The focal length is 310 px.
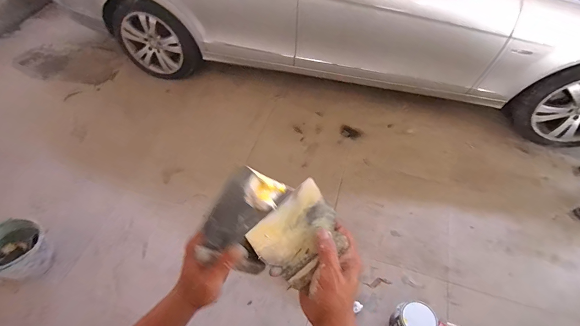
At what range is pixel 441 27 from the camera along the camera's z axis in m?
1.780

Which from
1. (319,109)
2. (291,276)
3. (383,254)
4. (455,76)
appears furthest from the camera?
(319,109)

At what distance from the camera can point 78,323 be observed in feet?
4.449

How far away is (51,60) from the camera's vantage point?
2257mm

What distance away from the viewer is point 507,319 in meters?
1.354

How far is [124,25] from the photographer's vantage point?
1.979 m

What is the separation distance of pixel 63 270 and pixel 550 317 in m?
2.104

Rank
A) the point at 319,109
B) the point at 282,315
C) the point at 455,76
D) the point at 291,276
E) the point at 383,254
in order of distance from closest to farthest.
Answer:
the point at 291,276 < the point at 282,315 < the point at 383,254 < the point at 455,76 < the point at 319,109

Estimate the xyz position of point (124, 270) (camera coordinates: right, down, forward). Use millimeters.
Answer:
(-824, 533, 1487)

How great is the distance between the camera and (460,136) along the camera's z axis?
2.091 m

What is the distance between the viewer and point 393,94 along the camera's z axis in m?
2.198

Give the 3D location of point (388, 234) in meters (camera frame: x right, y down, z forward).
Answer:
(0.508, 0.373, 1.640)

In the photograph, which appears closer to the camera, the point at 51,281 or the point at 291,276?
the point at 291,276

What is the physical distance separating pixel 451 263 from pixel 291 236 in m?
1.478

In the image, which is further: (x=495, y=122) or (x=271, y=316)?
(x=495, y=122)

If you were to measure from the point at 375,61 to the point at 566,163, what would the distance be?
1240mm

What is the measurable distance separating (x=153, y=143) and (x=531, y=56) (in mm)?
2140

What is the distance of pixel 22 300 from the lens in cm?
131.4

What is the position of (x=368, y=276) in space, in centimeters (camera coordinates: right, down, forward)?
(35.5, 51.8, 142.8)

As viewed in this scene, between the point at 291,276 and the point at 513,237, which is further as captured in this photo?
the point at 513,237

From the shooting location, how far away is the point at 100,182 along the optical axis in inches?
71.37

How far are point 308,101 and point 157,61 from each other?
3.587 ft

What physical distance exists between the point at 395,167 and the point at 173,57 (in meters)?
1.650
